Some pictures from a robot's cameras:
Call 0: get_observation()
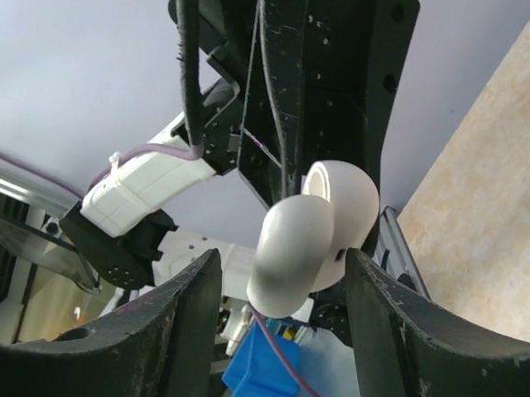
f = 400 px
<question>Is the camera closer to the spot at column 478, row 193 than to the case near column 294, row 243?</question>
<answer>no</answer>
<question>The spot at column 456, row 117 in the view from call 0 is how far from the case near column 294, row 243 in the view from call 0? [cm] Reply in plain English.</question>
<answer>Somewhere around 66.2 centimeters.</answer>
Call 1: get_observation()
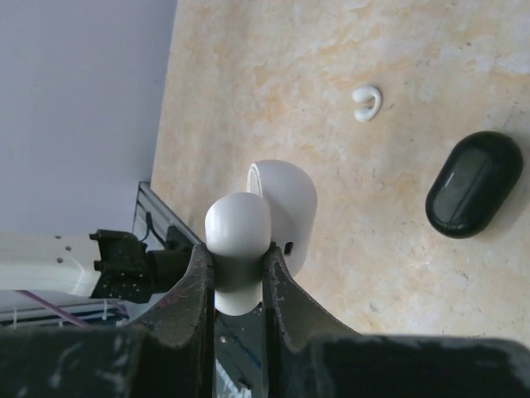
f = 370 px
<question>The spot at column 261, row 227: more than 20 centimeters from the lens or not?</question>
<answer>no</answer>
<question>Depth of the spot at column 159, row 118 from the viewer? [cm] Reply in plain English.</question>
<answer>71.1 centimeters from the camera.</answer>
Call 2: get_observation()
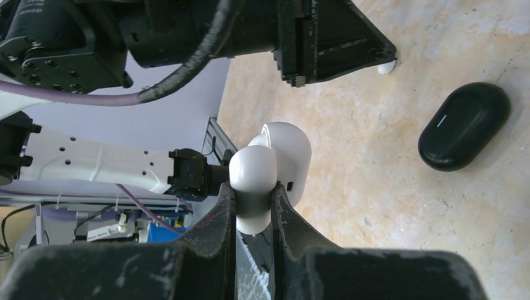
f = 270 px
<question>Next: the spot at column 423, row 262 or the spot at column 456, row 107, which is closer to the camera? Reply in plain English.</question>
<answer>Pretty sure it's the spot at column 423, row 262.</answer>
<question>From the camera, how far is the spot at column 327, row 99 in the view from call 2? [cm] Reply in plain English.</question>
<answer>It's roughly 34.5 centimeters from the lens.</answer>
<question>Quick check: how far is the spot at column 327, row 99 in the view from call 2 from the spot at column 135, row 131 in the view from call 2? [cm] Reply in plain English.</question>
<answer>Looks like 58.9 centimeters.</answer>
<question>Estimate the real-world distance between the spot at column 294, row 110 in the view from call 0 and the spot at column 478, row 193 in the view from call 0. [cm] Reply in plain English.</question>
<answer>It comes to 42.4 centimeters.</answer>
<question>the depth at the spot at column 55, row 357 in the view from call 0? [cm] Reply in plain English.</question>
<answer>Its depth is about 4.5 centimeters.</answer>
